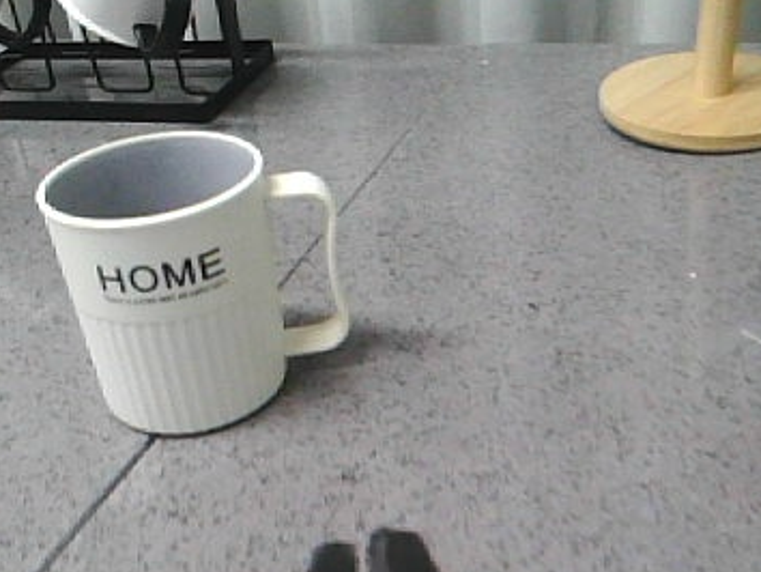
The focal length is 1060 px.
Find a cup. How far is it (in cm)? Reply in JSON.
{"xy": [160, 224], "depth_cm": 35.6}
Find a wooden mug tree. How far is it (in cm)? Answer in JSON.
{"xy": [712, 97], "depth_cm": 61.0}
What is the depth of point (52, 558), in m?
0.362
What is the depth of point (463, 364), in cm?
43.3
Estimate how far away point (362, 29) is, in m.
0.809
